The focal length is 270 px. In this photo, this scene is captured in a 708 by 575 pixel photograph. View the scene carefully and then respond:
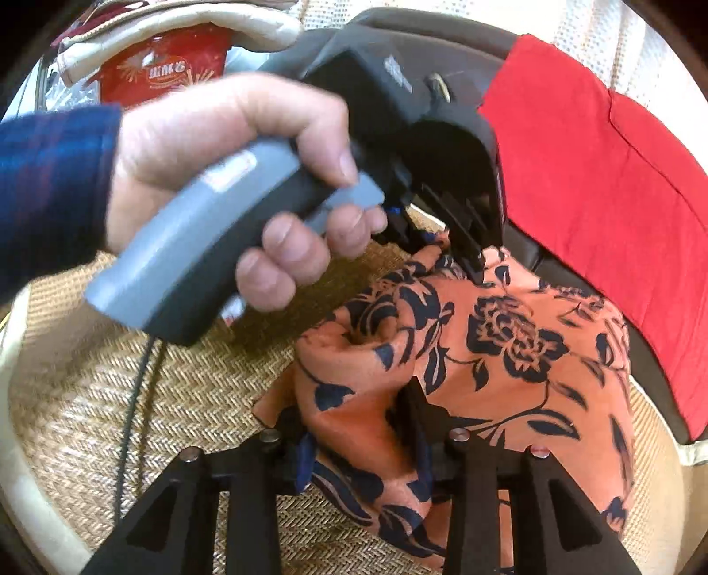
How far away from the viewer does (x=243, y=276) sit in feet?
0.291

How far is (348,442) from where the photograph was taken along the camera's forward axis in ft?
0.278

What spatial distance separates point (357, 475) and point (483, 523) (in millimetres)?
51

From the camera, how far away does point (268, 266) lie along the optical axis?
91mm

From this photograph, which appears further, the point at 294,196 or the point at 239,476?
the point at 294,196

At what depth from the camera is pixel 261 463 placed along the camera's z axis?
0.218 feet

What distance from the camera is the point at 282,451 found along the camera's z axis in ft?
0.252

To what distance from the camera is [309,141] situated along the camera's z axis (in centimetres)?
7.7

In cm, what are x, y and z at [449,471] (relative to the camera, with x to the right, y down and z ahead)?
(2.8, 4.9, 6.6)

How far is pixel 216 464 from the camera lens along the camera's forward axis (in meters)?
0.067

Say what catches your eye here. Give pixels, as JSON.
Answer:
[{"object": "red bag", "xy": [163, 71]}]

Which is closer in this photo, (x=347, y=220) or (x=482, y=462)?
(x=482, y=462)

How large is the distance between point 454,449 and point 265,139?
0.119 meters

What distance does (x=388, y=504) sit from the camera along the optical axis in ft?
0.245

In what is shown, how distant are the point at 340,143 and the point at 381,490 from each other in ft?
0.389

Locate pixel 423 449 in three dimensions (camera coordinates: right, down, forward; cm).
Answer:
(2.2, 4.5, 7.5)

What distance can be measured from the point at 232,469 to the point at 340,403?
1.71 inches
